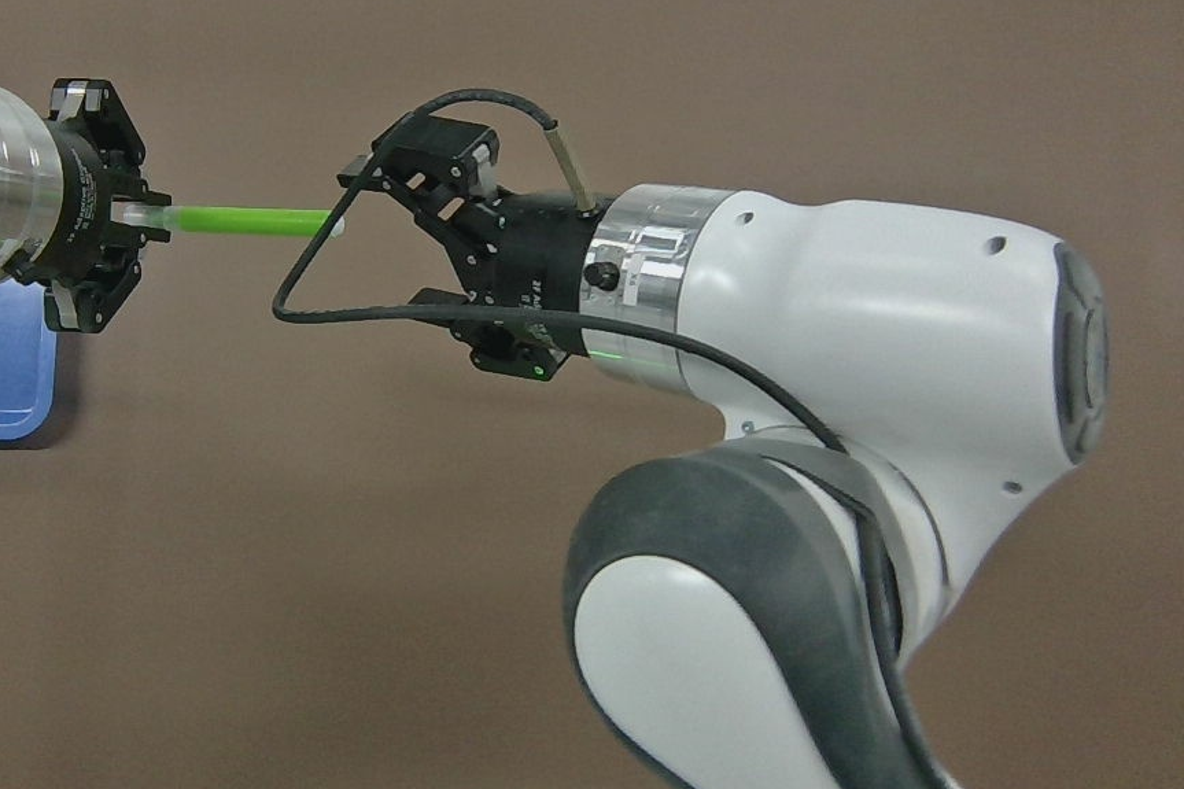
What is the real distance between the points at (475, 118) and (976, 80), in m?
0.494
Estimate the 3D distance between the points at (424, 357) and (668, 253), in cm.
53.1
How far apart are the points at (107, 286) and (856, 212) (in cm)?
37.7
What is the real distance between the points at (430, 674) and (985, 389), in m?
0.642
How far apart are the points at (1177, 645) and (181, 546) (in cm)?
90.2
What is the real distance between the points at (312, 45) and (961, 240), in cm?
73.1
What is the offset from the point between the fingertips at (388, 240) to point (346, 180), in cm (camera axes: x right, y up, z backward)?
-1.9, 3.0, 3.6
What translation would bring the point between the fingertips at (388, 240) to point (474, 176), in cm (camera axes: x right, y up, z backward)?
4.9, 2.3, 9.9
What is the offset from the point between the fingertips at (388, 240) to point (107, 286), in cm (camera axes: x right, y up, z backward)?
-14.9, -2.6, 3.0
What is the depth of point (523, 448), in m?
0.859
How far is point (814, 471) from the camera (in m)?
0.304
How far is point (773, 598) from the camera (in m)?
0.264
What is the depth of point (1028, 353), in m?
0.289
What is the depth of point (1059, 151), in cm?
90.7
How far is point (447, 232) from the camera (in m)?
0.461
